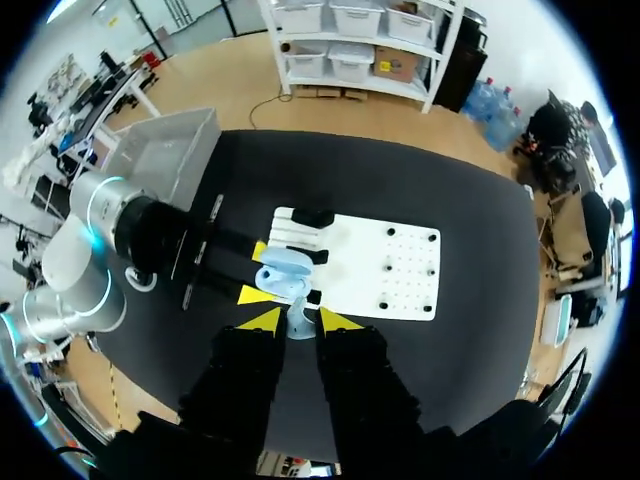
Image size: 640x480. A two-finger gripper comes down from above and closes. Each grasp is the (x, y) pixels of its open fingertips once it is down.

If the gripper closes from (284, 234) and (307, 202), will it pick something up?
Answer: Yes

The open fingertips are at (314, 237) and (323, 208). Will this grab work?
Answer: Yes

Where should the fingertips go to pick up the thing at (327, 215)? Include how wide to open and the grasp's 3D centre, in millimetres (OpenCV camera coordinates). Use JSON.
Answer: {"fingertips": [[310, 241], [319, 204]], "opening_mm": 65, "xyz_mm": [13, -18, 345]}

